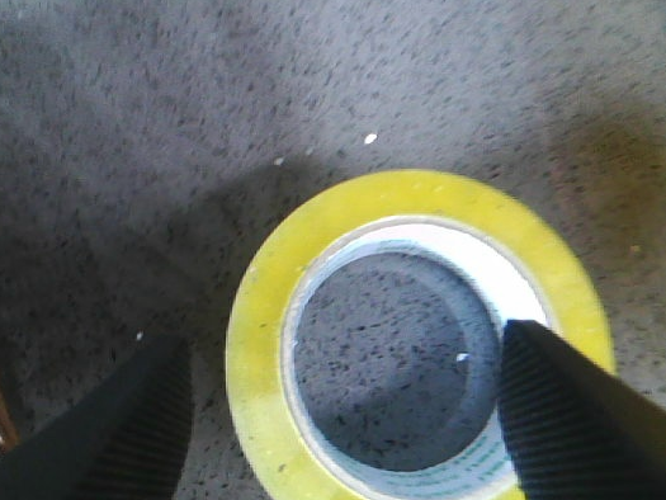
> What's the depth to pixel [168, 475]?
10 cm.
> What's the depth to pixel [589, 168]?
24 cm.
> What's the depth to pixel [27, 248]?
23 cm.
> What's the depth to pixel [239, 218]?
24 cm.
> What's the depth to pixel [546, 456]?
10 cm.
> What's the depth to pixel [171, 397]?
10 cm.
